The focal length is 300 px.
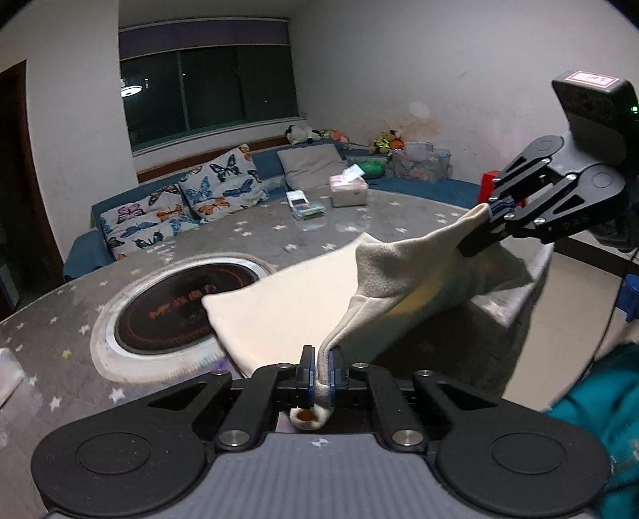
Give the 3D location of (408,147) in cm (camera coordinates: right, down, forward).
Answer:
(68.3, -104.6, 209.8)

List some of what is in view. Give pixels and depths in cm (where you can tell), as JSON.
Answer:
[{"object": "tissue box", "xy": [348, 192], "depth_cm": 68.4}, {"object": "small clear box", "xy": [308, 210]}, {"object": "round black hotplate", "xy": [182, 308], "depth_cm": 39.5}, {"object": "cream cloth garment", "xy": [304, 308], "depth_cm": 34.4}, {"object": "round grey star-patterned table", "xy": [280, 236], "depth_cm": 57.6}]

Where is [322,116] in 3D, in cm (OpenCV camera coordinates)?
(0.8, -183.7, 296.1)

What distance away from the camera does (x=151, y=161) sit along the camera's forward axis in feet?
7.061

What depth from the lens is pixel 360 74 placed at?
233.2 cm

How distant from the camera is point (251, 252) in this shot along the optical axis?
0.523 meters

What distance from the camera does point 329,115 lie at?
2.865m

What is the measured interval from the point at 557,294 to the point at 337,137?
240.9cm

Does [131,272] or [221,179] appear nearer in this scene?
[131,272]

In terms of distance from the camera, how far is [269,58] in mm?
2676

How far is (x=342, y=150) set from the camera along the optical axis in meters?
2.736

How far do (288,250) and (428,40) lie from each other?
7.857ft

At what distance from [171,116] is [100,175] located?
1.129m

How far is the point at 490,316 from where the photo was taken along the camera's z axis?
29.6 centimetres

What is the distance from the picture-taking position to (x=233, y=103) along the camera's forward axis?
2.686 metres

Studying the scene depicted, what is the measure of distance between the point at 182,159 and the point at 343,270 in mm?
2373

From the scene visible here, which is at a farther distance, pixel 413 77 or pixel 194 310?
pixel 413 77

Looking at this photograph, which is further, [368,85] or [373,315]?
[368,85]
